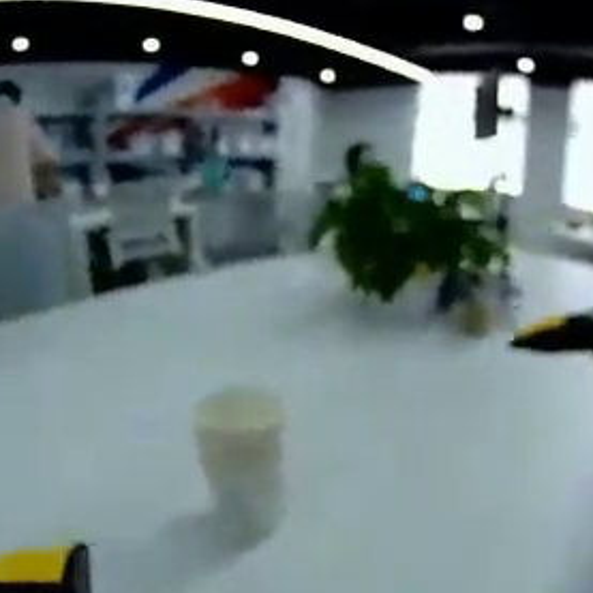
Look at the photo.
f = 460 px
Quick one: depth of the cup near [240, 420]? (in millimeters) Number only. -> 357
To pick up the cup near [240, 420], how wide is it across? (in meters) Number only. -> 0.063
